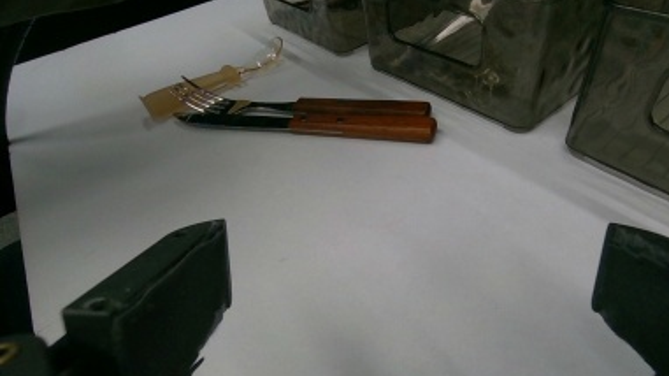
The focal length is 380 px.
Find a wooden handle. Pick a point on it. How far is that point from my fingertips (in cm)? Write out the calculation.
Where the fingertips would meet: pixel (401, 226), depth ≈ 11.2 cm
Wooden handle: pixel (388, 129), depth ≈ 23.5 cm
Forward = object depth − fingertip depth = 23.5 − 11.2 = 12.3 cm
Right of the fingertips ≈ 0.2 cm
Down from the fingertips ≈ -5.2 cm
Total distance = √(forward² + right² + down²) = √(12.3² + 0.2² + (-5.2)²) = 13.4 cm
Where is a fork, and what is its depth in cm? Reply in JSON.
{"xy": [195, 95], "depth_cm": 30.5}
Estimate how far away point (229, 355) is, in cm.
15.5
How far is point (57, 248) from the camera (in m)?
0.215
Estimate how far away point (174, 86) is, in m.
0.309
